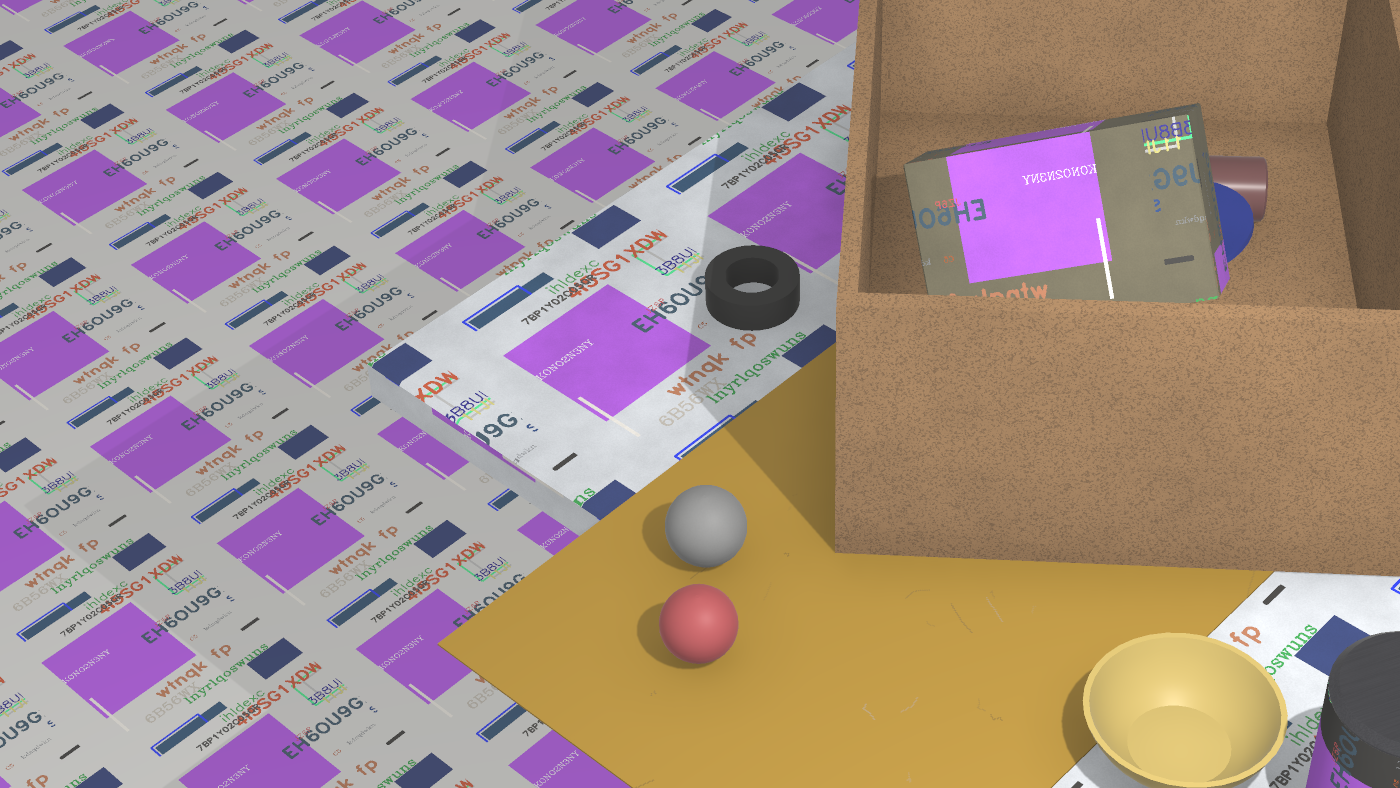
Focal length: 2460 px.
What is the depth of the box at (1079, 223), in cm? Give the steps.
True size ≈ 15.9 cm
Endpoints: (920, 251), (1216, 199)
Size in the image = sqrt((1216 - 920)^2 + (251 - 199)^2) = 301 px
Depth = focal length * true size / size in the image = 2460 * 15.9 / 301 = 129.9 cm
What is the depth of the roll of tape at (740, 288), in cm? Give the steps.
True size ≈ 5.4 cm
Endpoints: (705, 288), (799, 288)
Size in the image = 799 - 705 = 94 px
Depth = focal length * true size / size in the image = 2460 * 5.4 / 94 = 141.3 cm
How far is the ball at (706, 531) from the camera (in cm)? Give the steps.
True size ≈ 4.2 cm
Endpoints: (706, 485), (706, 566)
Size in the image = 566 - 485 = 81 px
Depth = focal length * true size / size in the image = 2460 * 4.2 / 81 = 127.6 cm
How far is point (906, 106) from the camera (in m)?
1.57
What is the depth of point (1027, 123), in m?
1.56
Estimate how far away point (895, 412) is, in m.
1.22
